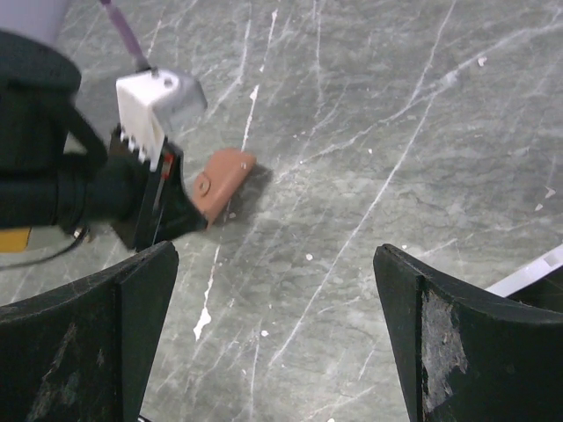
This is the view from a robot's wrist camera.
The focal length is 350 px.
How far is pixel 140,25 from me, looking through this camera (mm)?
Close to 589 mm.
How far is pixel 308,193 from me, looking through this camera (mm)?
Close to 389 mm.
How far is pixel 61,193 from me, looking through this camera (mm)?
Close to 235 mm.
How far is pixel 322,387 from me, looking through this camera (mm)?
Close to 334 mm.
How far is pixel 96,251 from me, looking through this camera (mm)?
Close to 501 mm.
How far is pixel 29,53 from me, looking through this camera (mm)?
Close to 195 mm.
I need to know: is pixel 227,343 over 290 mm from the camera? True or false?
True
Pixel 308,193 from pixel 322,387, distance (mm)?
approx 198 mm
